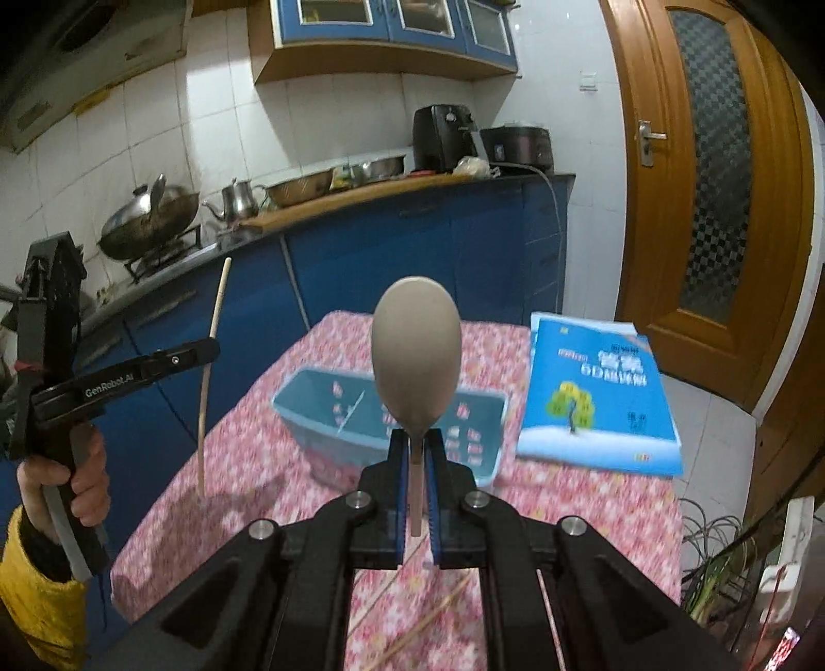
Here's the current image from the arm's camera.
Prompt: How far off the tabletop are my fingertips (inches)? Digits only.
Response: 6.6

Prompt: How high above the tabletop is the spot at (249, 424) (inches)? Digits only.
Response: 0.0

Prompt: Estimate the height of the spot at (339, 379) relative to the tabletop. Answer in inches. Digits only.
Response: 3.9

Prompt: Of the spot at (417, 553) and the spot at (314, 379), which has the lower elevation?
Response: spot at (417, 553)

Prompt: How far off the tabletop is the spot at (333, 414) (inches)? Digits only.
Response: 1.9

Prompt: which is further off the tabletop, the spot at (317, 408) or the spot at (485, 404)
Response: spot at (485, 404)

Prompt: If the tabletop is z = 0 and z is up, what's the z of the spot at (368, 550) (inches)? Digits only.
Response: 7.9

